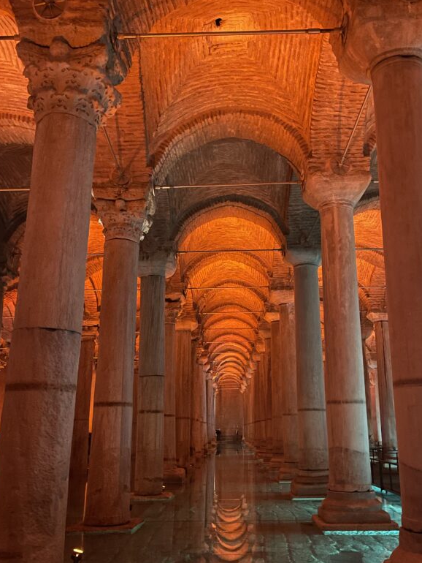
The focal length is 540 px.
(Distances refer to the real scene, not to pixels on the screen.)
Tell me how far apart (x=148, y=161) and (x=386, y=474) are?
10391mm

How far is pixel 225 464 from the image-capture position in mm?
18194

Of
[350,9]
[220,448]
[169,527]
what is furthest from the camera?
[220,448]

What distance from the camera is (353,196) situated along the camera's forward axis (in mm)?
7805

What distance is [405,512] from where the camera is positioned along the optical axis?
392 centimetres

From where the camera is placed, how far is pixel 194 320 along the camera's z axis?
17.2m

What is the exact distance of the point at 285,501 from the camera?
907 centimetres

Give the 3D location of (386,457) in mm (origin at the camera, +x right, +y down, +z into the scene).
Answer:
(5354, 5355, 16017)

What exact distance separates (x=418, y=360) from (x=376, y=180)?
294 inches

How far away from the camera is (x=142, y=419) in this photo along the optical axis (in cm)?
980

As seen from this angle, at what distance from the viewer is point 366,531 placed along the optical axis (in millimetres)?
6326

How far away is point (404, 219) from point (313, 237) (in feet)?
21.4

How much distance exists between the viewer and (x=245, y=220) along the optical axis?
14.7 meters

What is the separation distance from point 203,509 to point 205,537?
2244mm

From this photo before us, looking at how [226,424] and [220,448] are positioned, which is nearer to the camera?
[220,448]

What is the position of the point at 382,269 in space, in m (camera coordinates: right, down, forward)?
(5.38, -0.38, 16.58)

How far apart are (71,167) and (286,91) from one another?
5048 mm

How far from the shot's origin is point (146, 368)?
9993 millimetres

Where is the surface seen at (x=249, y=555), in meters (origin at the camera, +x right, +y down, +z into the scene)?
(0.39, 2.79, 5.40)

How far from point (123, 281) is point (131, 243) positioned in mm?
621

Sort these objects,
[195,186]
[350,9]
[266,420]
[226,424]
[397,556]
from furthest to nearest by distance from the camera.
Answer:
[226,424] → [266,420] → [195,186] → [350,9] → [397,556]

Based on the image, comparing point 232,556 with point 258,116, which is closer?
point 232,556

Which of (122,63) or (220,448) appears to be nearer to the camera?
(122,63)
